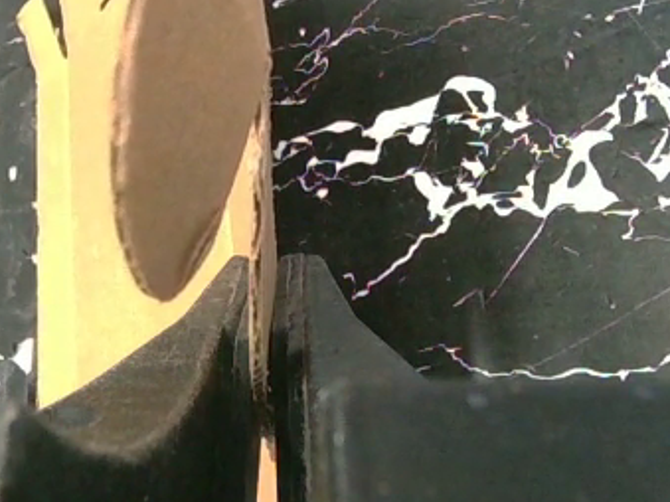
(1) Please compute the straight-line distance between the spot at pixel (465, 230) and the spot at pixel (524, 48).
(A) 68 mm
(B) 118 mm
Solution: (A)
(2) What's the distance between the spot at pixel (528, 299) and the spot at pixel (62, 382)?
(A) 199 mm
(B) 48 mm
(C) 97 mm
Solution: (A)
(3) How far is the spot at pixel (16, 483) from where the picture was taken?
(A) 63 mm
(B) 100 mm
(C) 40 mm
(D) 157 mm
Solution: (C)
(4) Give the 3D distance separating the spot at pixel (16, 483) and the spot at pixel (95, 198).
(A) 480 mm
(B) 312 mm
Solution: (B)
(5) In this photo, does the spot at pixel (465, 230) lie less than 100 mm from the point the shot was taken from?
(A) Yes
(B) No
Solution: (B)
(6) Depth reading at the spot at pixel (62, 382)?
(A) 334 mm
(B) 641 mm
Solution: (A)
(7) Say the depth of the spot at pixel (524, 48).
(A) 432 mm
(B) 273 mm
Solution: (B)
(8) I want to know how far the spot at pixel (95, 198) is from the camera.
(A) 91 mm
(B) 337 mm
(C) 140 mm
(D) 218 mm
Solution: (B)
